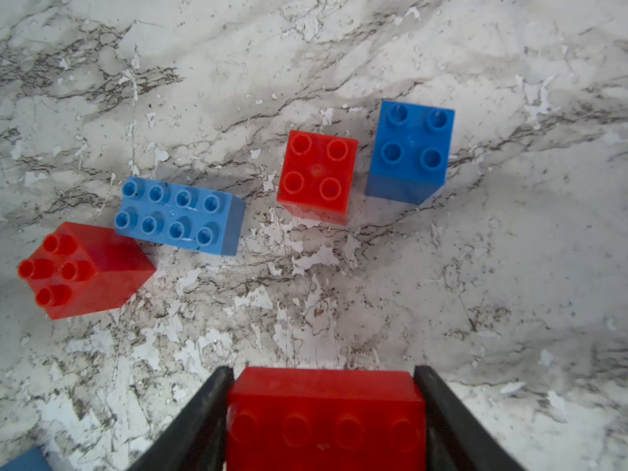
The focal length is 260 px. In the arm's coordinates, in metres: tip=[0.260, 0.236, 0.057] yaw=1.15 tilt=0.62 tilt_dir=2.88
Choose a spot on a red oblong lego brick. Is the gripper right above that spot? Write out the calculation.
Red oblong lego brick: at (325, 412)
Going straight down, the gripper lands at: (318, 385)
Error right in the picture: about 0.004 m
Error up in the picture: about 0.005 m (as if seen from straight overhead; perspective puts the point's pixel below the landing spot)
Picture right, in the arm's axes = (cos(yaw), sin(yaw)) = (cos(1.15), sin(1.15)) = (0.408, 0.913)
Picture up, in the arm's axes = (-sin(yaw), cos(yaw)) = (-0.913, 0.408)
Move = error right * picture right + error up * picture up = 0.004 * (0.408, 0.913) + 0.005 * (-0.913, 0.408) = (-0.003, 0.006) m
Target = tip + move = (0.260, 0.236) + (-0.003, 0.006) = (0.257, 0.242) m
Length of the move = sqrt((-0.003)^2 + 0.006^2) = 0.007 m
Lined up (within 0.02 m)? 0.007 < 0.02, so yes
